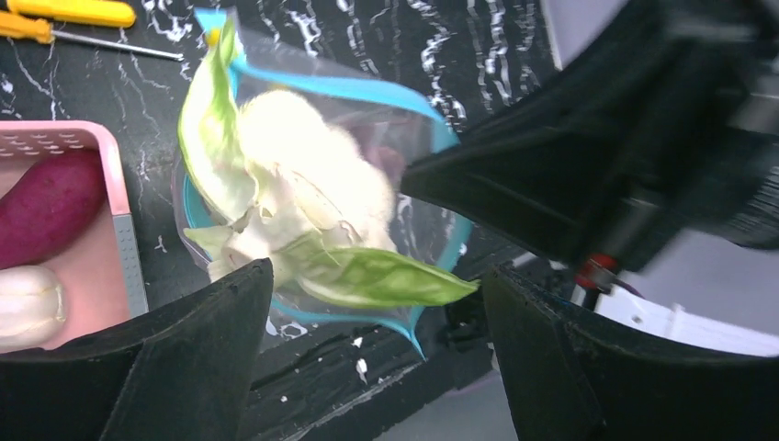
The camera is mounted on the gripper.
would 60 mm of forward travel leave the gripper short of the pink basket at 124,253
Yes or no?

yes

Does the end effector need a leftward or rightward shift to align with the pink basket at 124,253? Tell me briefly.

Left for the pink basket at 124,253.

